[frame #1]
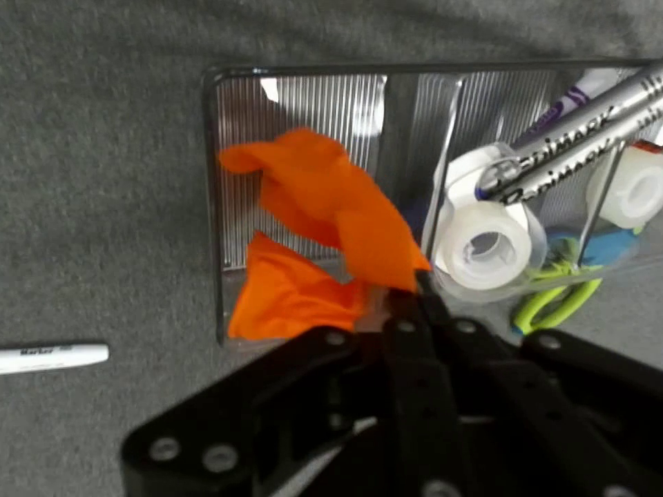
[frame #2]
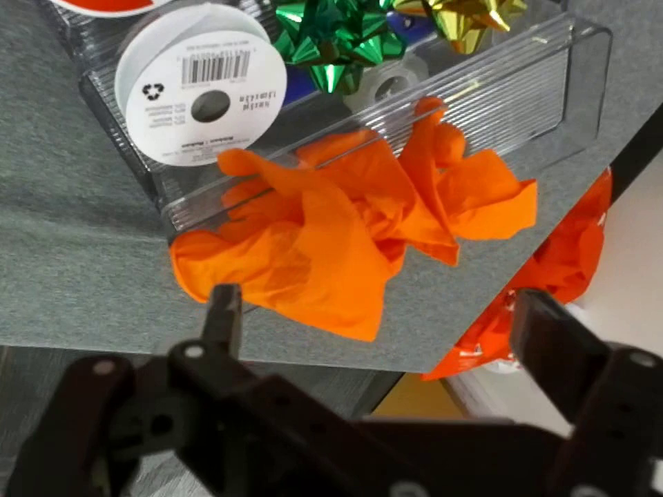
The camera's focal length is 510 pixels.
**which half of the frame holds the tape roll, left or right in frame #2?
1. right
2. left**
2

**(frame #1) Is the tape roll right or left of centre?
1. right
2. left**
1

